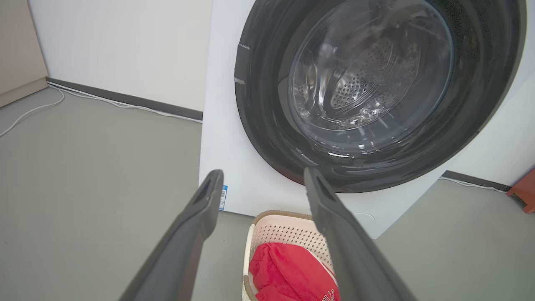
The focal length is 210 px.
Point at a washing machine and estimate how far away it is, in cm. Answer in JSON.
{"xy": [359, 85], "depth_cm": 45.7}
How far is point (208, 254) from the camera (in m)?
0.540
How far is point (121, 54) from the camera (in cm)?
85.0
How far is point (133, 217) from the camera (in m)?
0.555
